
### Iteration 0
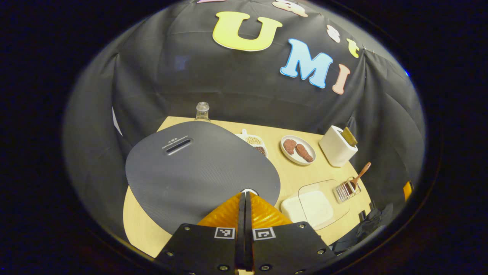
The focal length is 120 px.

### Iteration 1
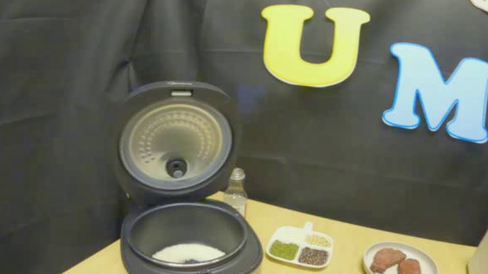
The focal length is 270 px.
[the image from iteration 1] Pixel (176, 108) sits 18.8 inches from the camera.
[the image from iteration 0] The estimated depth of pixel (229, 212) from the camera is 3.9 inches.
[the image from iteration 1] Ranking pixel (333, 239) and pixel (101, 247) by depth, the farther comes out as pixel (101, 247).
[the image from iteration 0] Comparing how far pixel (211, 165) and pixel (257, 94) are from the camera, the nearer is pixel (211, 165).
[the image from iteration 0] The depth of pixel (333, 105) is 30.7 inches.
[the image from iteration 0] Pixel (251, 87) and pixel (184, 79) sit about 14.3 inches from each other.
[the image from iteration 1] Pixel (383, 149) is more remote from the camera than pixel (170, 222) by 10.0 inches.
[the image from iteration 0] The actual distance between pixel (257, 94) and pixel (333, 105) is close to 27.1 inches.
